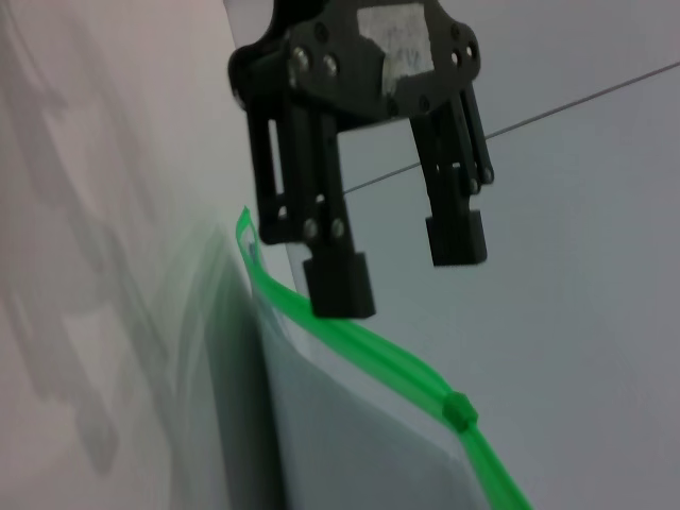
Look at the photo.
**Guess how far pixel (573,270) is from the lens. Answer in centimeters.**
52.0 centimeters

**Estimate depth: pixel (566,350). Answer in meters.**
0.502 meters

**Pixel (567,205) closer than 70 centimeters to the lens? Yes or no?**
yes

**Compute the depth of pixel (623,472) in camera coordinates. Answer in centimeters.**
46.2 centimeters

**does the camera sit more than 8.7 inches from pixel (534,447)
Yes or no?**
yes

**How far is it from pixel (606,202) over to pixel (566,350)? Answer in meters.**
0.126 meters

